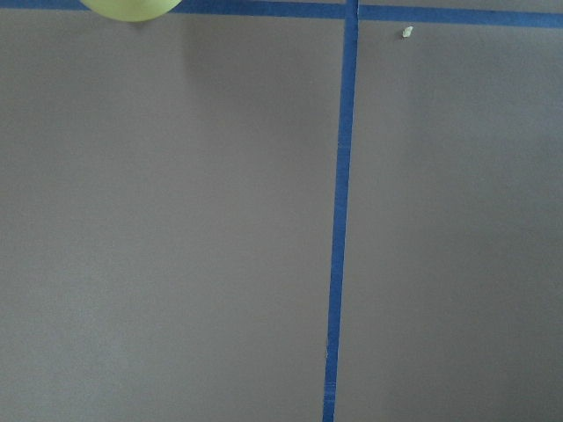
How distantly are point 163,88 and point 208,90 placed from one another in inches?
1.28

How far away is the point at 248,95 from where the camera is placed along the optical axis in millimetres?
293

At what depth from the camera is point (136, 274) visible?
0.321 metres

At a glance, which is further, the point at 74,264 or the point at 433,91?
the point at 74,264

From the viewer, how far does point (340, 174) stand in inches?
12.05

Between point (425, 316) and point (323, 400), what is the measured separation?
0.366ft

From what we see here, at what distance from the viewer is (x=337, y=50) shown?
287 mm

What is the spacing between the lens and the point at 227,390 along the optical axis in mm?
343

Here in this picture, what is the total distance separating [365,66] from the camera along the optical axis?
0.951ft

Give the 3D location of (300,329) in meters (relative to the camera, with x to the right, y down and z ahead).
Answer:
(0.015, 0.094, 0.332)

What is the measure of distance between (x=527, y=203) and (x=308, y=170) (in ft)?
0.557

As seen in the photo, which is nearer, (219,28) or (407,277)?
(219,28)

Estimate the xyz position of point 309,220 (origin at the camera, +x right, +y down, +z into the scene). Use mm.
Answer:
(21, 5, 313)

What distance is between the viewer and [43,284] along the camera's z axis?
322mm

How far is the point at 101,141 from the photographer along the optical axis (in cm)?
29.9

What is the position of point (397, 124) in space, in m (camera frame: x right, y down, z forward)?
(0.084, -0.065, 0.299)

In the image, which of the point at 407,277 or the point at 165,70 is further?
the point at 407,277

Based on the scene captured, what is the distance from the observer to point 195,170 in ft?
0.997

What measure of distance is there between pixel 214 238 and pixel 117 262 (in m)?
0.078

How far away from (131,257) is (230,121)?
0.426 feet

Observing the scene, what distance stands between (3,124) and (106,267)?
12.8 cm
